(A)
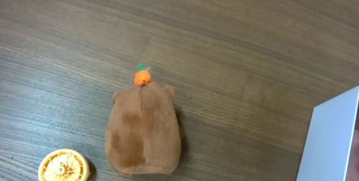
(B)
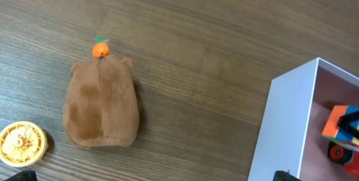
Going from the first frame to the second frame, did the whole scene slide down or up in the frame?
up
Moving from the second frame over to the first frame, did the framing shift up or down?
up
